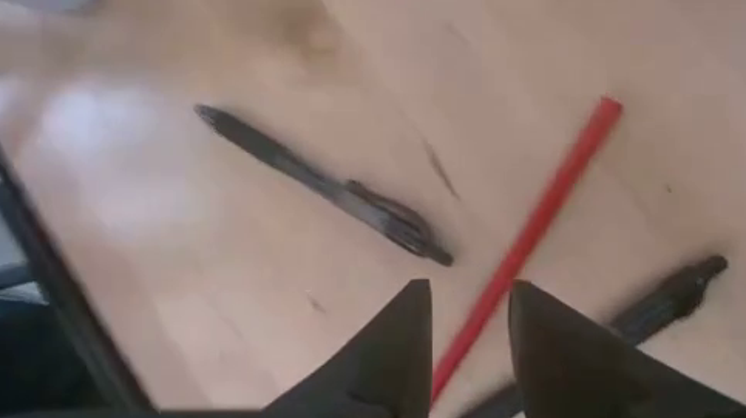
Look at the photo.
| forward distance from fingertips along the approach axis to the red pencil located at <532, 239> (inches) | 3.0 |
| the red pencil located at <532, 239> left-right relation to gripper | right |
